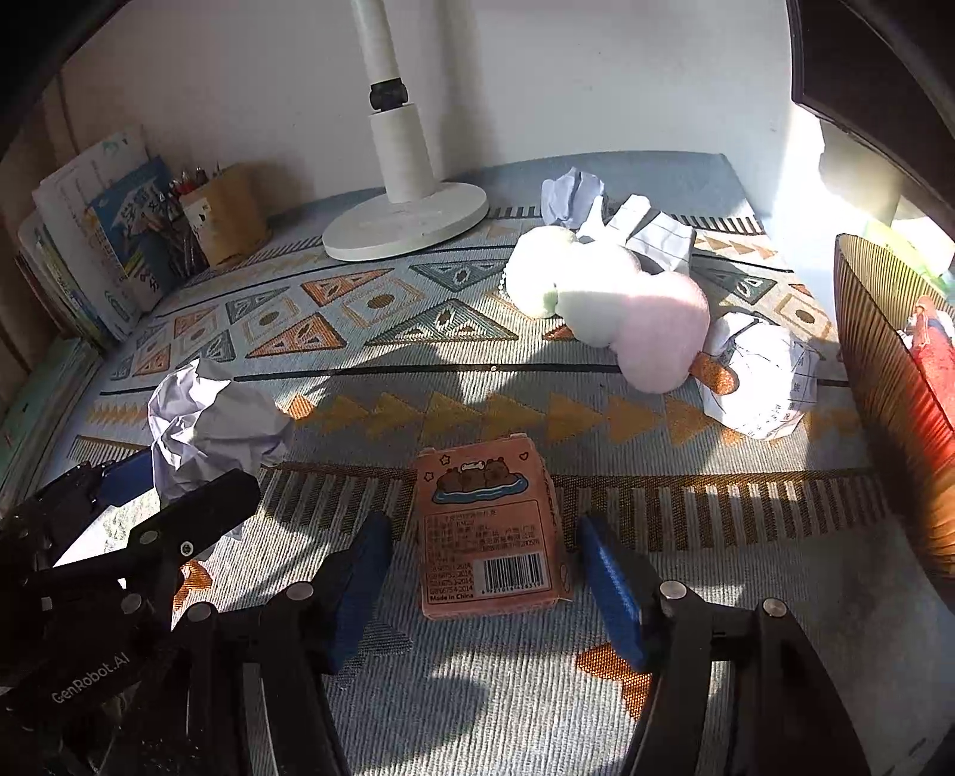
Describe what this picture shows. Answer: A gripper with blue-padded jaws is around a small pink box on a patterned tablecloth, with crumpled paper, a soft pastel-coloured item, a white stand, books and a pen holder around it.
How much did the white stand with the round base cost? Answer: The photo doesn't show what the stand cost, so I can't tell.
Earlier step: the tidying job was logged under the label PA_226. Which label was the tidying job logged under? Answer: The tidying job was logged under the label PA_226.
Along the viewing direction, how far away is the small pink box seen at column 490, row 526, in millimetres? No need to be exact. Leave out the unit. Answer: 107
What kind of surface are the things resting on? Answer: They are on a table covered with a woven cloth patterned with triangles, diamonds and stripes.
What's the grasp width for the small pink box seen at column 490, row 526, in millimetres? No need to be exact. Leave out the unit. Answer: 44
